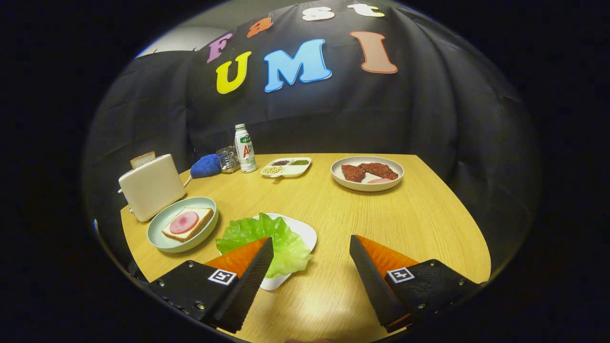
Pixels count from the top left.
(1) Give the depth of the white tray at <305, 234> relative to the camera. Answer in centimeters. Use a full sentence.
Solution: The camera is separated from the white tray at <305, 234> by 22.6 cm.
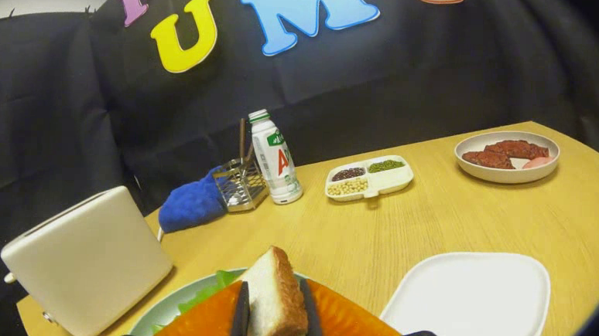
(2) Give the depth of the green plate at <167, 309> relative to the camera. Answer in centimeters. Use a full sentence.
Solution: The camera is separated from the green plate at <167, 309> by 19.4 cm.
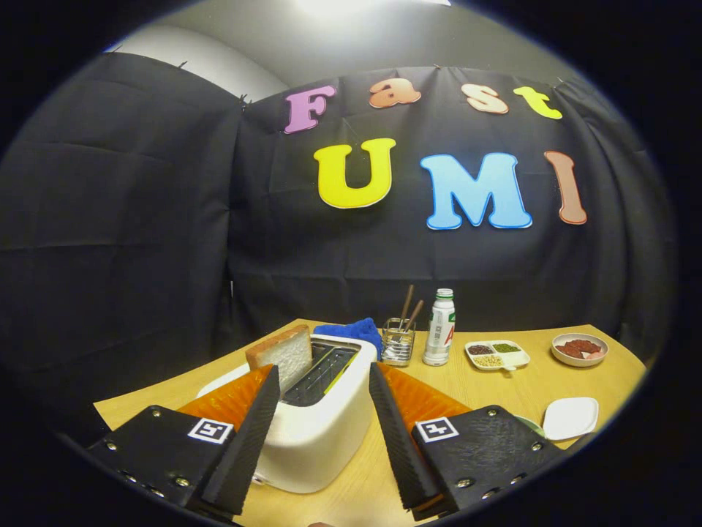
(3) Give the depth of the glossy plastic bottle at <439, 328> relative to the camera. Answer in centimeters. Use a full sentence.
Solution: The camera is separated from the glossy plastic bottle at <439, 328> by 48.1 cm.
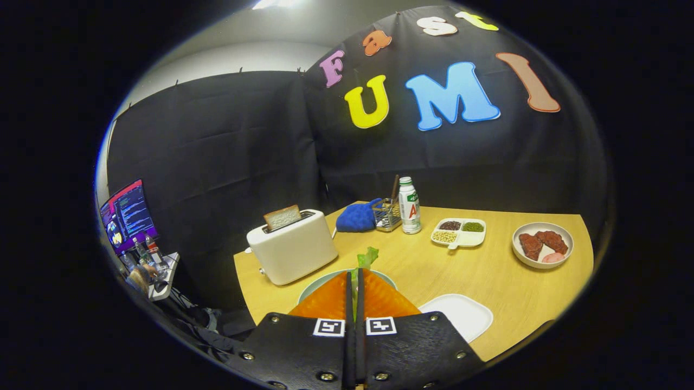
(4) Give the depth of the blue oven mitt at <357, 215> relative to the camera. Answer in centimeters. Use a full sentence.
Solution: The camera is separated from the blue oven mitt at <357, 215> by 66.5 cm.
